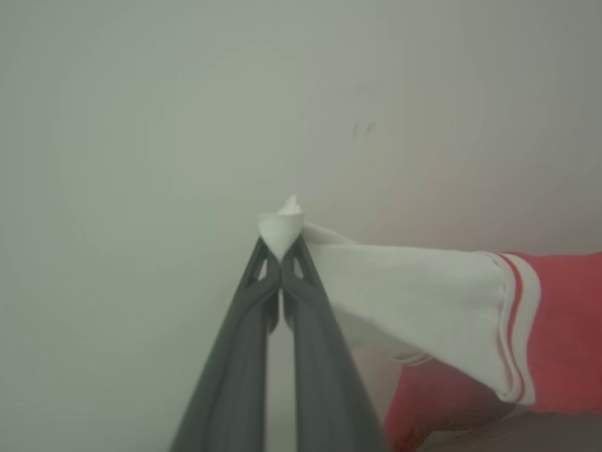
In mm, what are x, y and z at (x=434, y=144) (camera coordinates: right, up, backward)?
(119, 73, -273)

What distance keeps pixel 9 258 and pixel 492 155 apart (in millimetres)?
456

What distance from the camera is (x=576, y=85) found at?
0.878 ft

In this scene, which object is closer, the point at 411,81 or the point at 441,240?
the point at 411,81

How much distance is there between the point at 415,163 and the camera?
0.914 feet

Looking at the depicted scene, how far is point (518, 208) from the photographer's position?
0.309m

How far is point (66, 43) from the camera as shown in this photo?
0.692ft

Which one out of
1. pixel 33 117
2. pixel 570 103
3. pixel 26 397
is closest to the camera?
pixel 33 117

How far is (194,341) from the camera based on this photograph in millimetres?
329

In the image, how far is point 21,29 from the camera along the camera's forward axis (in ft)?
0.671

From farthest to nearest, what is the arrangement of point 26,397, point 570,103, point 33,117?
point 26,397, point 570,103, point 33,117

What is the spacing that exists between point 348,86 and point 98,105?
19.8cm

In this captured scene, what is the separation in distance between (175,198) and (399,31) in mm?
229

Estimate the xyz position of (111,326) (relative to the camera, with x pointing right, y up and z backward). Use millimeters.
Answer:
(-194, -103, -310)

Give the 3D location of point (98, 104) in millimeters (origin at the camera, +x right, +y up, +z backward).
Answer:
(-157, 94, -229)

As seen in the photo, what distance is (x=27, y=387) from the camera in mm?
332

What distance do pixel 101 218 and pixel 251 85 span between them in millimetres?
174

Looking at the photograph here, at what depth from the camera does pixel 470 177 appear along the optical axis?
0.951 feet

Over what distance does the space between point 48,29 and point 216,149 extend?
0.146 m

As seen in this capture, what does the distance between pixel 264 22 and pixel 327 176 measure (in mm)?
130

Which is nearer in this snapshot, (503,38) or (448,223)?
(503,38)

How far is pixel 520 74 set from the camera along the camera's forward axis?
10.16 inches
